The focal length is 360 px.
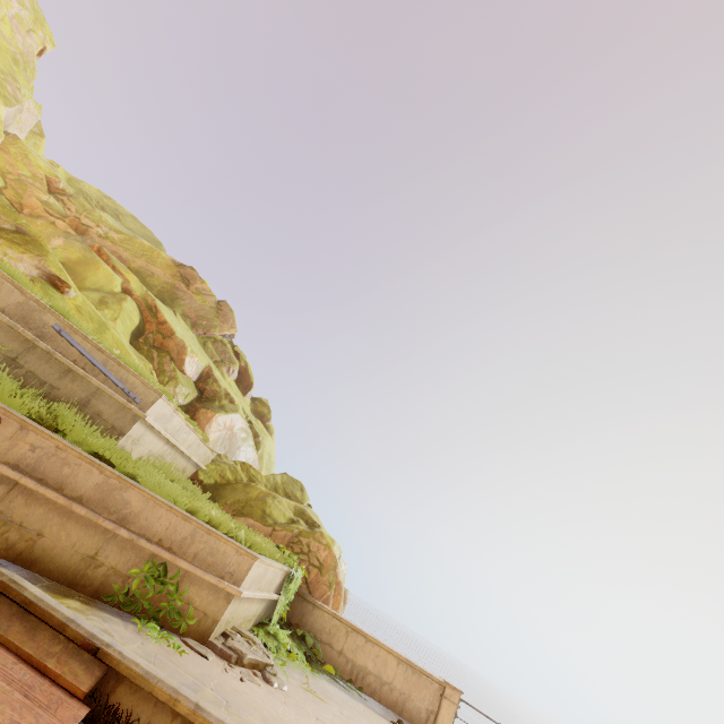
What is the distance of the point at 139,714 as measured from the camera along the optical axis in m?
3.82

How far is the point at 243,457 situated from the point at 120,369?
9.79 m

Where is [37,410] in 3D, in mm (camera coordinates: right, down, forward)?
(-4802, 712, 5363)

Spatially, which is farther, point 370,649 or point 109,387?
point 370,649

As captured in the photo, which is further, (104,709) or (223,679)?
(223,679)

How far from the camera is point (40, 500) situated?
4.76m

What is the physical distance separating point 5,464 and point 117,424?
2587mm

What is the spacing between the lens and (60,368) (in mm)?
6555

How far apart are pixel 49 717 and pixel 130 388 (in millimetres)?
5195

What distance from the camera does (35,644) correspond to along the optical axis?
3732mm

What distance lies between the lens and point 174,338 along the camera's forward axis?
14641 mm

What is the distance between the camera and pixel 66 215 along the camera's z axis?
49.6 feet

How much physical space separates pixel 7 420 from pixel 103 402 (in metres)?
2.35

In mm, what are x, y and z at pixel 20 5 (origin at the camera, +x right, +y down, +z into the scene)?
(-13566, -14196, 14398)

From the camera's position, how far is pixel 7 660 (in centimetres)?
350

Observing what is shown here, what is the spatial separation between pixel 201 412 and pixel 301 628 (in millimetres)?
8537

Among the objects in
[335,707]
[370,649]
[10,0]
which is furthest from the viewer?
[10,0]

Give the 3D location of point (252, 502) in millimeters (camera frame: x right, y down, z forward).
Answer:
(-3289, 4243, 10906)

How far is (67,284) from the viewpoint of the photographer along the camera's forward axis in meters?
9.72

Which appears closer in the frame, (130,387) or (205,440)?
(130,387)

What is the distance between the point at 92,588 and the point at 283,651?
4.49m

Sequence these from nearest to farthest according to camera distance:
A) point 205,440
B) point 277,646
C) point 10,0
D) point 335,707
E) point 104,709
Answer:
point 104,709 < point 335,707 < point 277,646 < point 205,440 < point 10,0

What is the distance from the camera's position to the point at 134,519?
17.5ft
